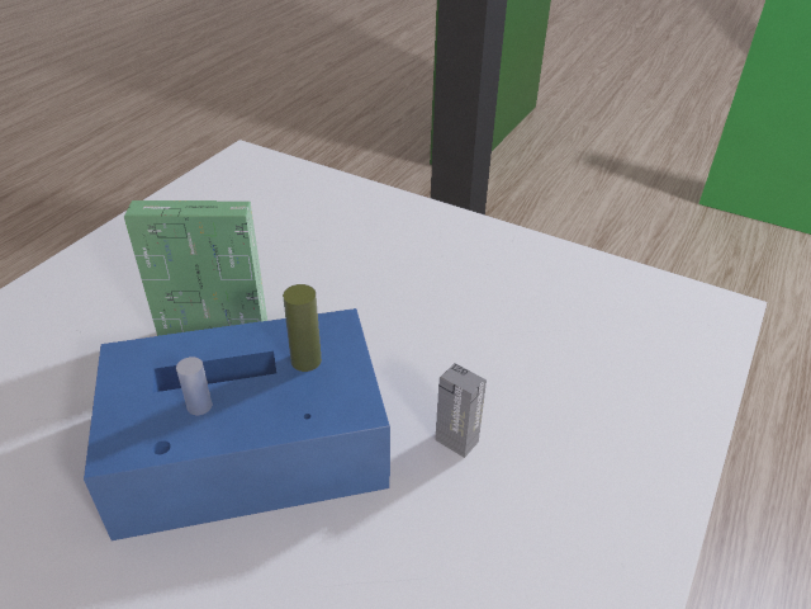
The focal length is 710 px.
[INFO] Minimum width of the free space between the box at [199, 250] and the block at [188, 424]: 4 cm
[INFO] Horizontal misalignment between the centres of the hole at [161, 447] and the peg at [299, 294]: 11 cm
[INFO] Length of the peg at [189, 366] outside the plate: 4 cm
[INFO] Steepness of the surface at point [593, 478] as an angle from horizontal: 0 degrees
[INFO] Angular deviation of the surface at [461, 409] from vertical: 0 degrees
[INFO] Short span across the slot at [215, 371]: 2 cm
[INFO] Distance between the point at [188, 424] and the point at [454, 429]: 17 cm
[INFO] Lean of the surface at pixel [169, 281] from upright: 0 degrees
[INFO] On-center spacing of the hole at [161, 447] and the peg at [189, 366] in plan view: 4 cm
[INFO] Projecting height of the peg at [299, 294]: 6 cm
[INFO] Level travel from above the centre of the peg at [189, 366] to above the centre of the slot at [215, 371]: 3 cm
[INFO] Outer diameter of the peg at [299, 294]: 2 cm
